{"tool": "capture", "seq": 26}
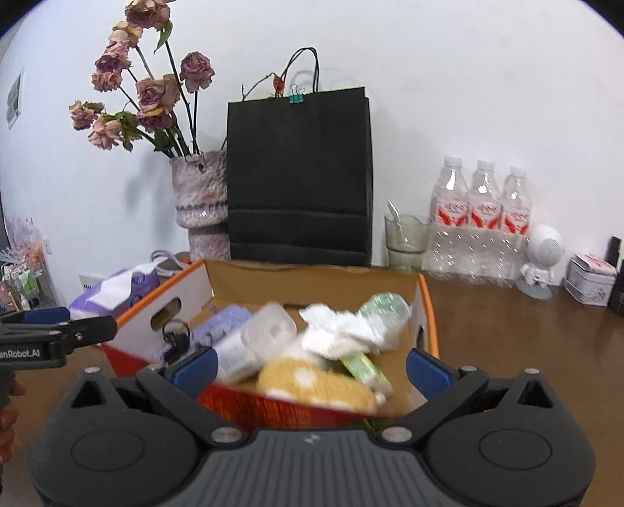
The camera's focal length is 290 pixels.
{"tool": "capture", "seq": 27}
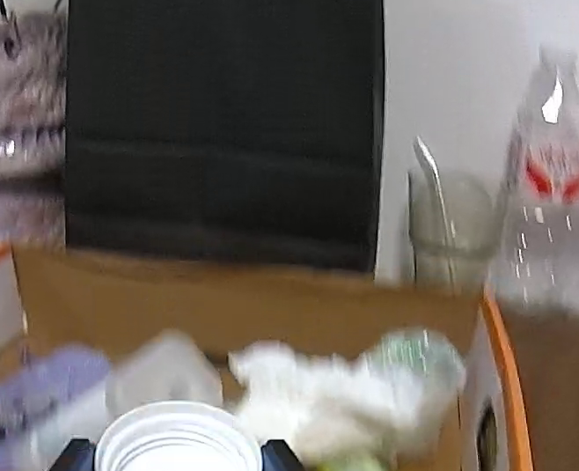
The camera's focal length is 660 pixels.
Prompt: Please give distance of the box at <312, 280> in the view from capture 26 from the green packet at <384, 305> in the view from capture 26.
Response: As the crow flies, the box at <312, 280> in the view from capture 26 to the green packet at <384, 305> in the view from capture 26 is 4.6 inches.

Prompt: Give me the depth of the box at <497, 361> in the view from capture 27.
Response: The distance from the camera to the box at <497, 361> in the view from capture 27 comes out to 12.5 inches.

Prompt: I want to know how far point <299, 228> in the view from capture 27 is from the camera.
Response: The depth at point <299, 228> in the view from capture 27 is 19.6 inches.

